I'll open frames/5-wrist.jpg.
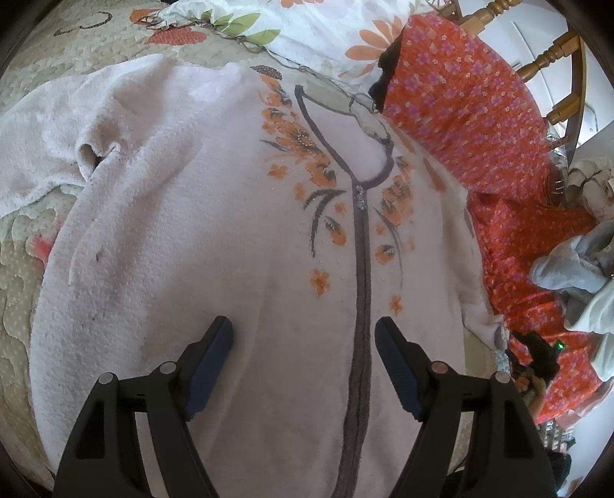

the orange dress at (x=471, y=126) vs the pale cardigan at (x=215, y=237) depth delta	11.0 in.
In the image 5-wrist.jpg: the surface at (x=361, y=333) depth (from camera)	6.7 in.
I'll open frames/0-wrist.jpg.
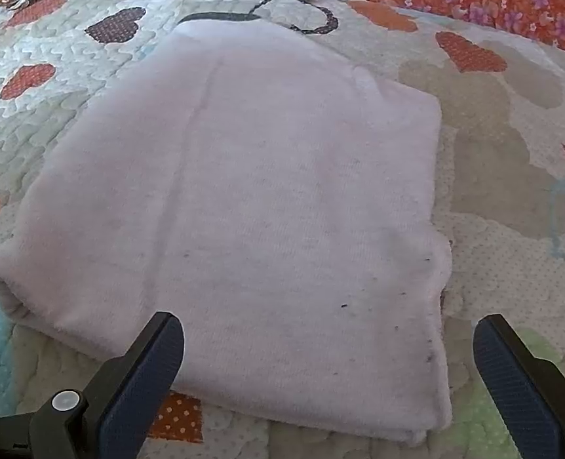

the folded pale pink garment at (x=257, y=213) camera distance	7.4 in.
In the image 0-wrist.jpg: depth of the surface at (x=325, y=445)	6.1 in.
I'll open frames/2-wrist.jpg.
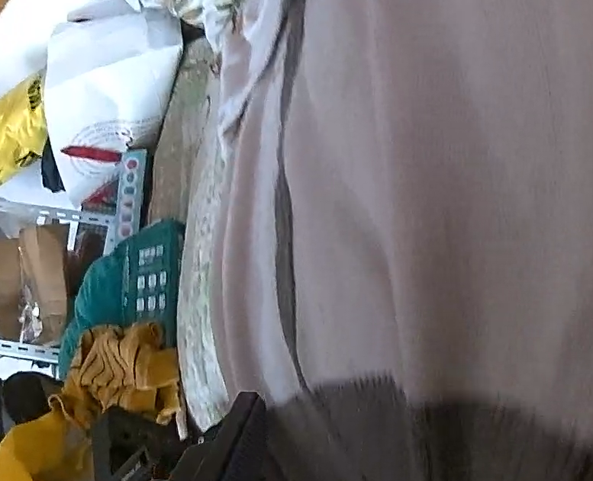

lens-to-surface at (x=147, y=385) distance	26.9 in.
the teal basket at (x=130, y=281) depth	33.4 in.
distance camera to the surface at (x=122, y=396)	28.8 in.
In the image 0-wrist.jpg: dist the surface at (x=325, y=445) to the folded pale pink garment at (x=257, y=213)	4.3 in.
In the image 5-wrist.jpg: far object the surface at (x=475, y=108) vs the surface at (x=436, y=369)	The surface at (x=475, y=108).
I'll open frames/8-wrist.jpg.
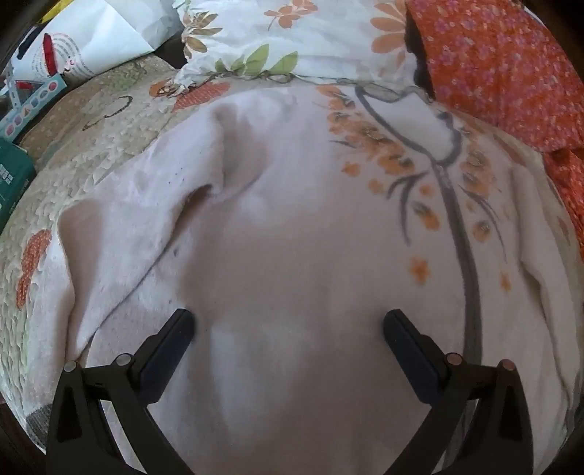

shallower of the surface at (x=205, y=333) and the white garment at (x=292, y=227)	The surface at (x=205, y=333).
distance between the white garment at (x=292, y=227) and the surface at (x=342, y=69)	11.4 in.
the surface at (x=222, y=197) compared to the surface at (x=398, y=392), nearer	The surface at (x=398, y=392).
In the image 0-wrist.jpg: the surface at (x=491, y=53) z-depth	15.3 in.
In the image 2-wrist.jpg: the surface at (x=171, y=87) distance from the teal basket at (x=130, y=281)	16.8 in.
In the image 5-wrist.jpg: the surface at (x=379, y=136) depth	13.4 in.
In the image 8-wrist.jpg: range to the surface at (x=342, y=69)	10.1 in.
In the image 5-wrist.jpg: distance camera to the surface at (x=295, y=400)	4.9 in.
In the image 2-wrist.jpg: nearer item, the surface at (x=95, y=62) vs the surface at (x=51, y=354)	The surface at (x=95, y=62).
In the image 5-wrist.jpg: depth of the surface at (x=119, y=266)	3.9 in.
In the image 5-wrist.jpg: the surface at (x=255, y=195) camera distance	6.7 in.
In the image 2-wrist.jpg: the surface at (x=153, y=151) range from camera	39.1 in.
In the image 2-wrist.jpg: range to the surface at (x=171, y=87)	38.1 in.
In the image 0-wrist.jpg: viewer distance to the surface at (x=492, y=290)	8.4 in.
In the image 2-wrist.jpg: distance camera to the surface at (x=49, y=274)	43.6 in.
